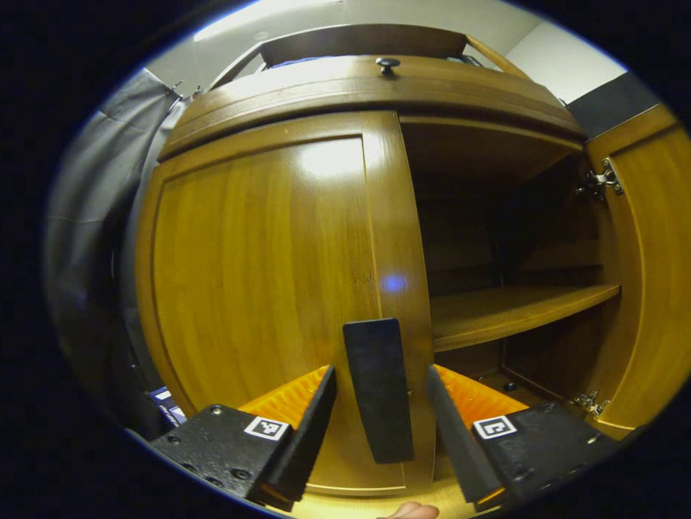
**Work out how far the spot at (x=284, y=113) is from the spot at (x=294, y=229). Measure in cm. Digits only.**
12.5

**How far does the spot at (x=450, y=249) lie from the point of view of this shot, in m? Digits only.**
0.463

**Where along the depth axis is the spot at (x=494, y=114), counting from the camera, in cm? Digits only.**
14.6

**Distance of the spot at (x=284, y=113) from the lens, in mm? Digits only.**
160

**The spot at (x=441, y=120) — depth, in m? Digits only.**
0.160

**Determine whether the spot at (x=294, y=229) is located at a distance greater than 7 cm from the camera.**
yes

